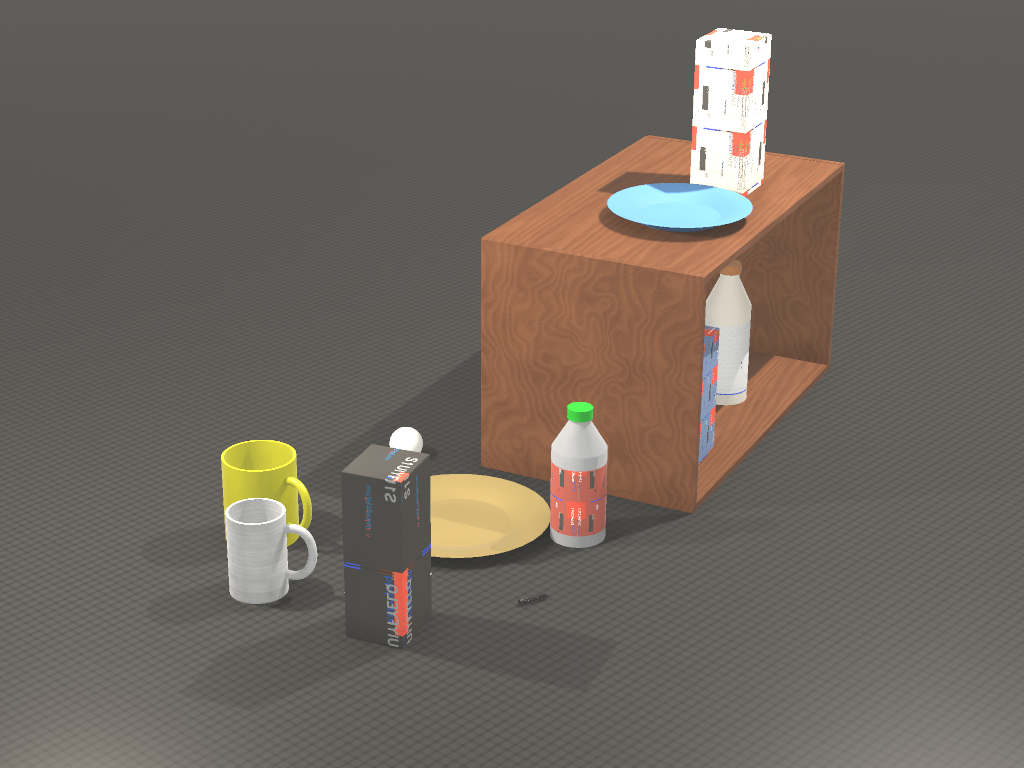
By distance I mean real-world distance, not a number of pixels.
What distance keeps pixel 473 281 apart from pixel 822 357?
0.62 m

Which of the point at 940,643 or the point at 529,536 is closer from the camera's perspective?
the point at 940,643

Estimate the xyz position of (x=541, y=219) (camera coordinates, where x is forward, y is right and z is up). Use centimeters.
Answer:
(253.6, 3.7, 20.7)

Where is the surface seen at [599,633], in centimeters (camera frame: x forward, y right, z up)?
(219.5, 9.5, -27.1)

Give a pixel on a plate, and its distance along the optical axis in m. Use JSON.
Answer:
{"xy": [483, 515], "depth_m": 2.446}

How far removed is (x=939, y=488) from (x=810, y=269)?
1.437ft

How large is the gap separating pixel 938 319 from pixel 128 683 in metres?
1.49

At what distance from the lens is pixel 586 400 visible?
247.6 centimetres

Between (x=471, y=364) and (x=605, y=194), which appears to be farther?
(x=471, y=364)

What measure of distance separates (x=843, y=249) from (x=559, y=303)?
1.05 m

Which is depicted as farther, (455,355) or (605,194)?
(455,355)

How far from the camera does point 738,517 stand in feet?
8.05

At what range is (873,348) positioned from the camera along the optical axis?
9.716ft

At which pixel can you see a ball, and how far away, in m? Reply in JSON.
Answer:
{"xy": [406, 439], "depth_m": 2.574}

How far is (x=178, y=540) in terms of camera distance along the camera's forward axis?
239.0cm

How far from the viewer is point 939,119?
410.8 cm

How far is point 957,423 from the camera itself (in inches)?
106.91

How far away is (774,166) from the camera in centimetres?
275.2

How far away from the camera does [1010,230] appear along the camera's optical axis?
136.31 inches
